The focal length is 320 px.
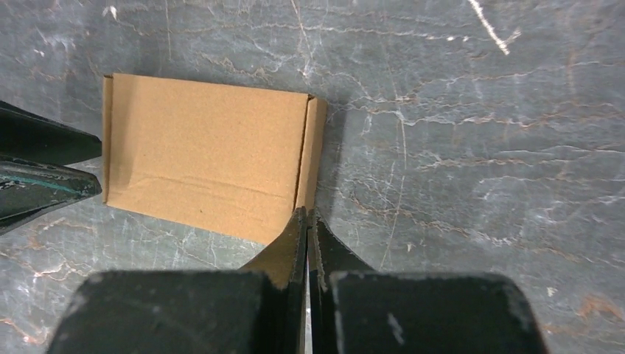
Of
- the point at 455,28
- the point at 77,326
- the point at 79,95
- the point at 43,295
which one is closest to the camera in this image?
the point at 77,326

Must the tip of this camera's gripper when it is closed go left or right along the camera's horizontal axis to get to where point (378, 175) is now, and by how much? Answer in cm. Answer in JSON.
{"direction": "right", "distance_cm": 3.9}

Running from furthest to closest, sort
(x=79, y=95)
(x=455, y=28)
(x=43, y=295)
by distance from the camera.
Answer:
(x=43, y=295) → (x=79, y=95) → (x=455, y=28)

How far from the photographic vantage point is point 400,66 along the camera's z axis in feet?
0.55

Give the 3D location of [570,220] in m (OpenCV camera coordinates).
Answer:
(0.128, 0.021, 0.156)

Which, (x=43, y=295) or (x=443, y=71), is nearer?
(x=443, y=71)

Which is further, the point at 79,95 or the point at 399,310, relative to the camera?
the point at 79,95

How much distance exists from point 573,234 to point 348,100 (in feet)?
0.43

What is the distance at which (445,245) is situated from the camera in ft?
0.57

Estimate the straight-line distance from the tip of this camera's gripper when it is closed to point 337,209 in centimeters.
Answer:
4.1

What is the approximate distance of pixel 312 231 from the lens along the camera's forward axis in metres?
0.11

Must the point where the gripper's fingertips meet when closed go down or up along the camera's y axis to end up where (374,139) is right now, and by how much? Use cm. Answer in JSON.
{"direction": "up", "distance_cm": 3.8}

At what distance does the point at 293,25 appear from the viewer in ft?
0.59

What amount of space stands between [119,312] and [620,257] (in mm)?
208

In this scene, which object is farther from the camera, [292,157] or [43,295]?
[43,295]

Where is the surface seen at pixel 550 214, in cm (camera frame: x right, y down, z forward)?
(12.0, 1.8, 15.8)

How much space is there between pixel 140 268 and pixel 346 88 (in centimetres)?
19.5

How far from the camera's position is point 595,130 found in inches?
5.84

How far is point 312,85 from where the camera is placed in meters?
0.18

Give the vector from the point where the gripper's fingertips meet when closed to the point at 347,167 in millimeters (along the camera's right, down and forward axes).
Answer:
(22, -23, 33)

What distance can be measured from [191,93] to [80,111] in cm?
11.7

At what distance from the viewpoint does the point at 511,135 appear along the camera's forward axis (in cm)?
15.8

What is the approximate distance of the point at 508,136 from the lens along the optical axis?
0.519 ft

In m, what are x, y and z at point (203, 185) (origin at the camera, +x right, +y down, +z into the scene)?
(-0.060, 0.004, 0.179)

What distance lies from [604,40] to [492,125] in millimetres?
57

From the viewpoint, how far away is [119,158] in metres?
0.19

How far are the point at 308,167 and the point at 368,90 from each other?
0.05m
